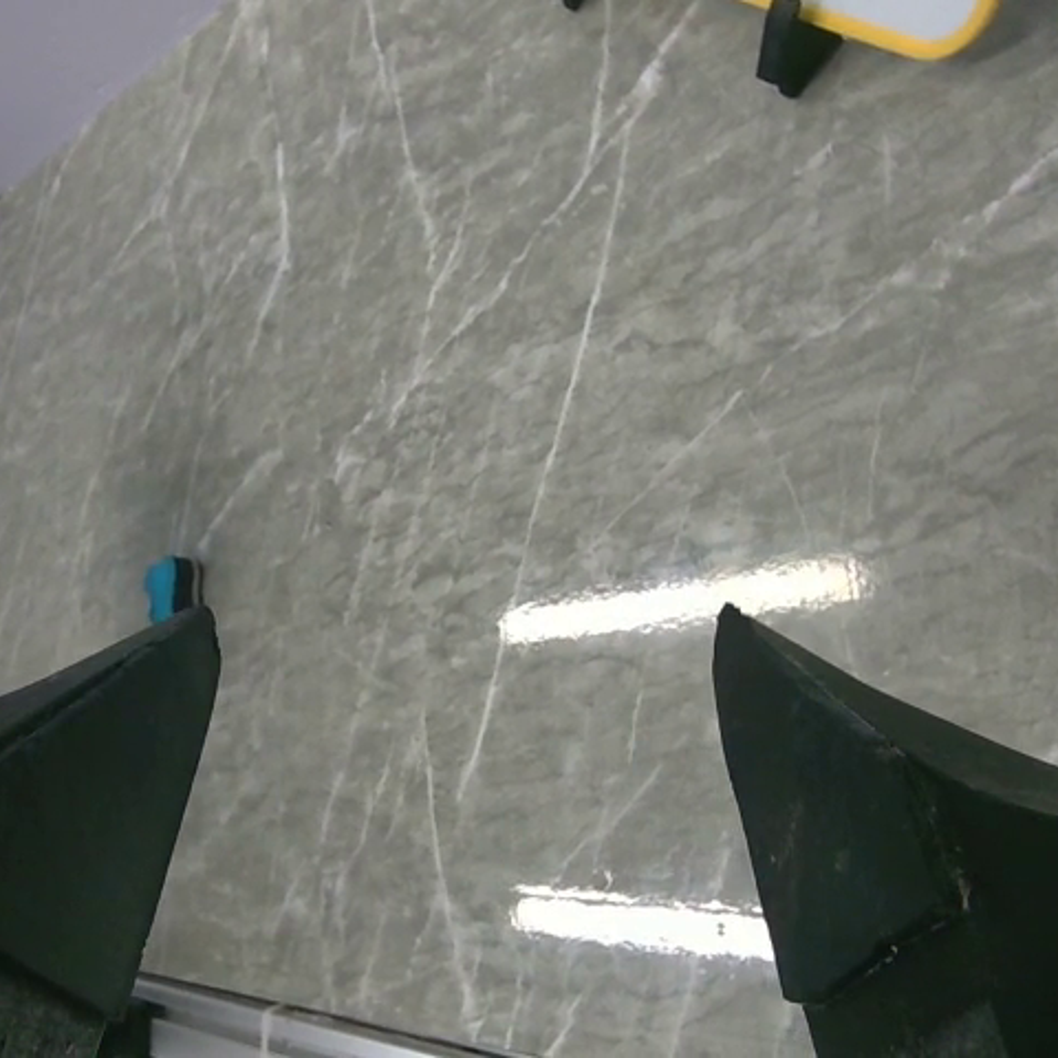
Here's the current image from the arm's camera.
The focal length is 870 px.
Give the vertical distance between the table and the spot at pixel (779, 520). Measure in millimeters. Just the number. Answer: 0
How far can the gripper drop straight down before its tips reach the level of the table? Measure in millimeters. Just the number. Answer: 213
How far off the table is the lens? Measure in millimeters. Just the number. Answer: 329
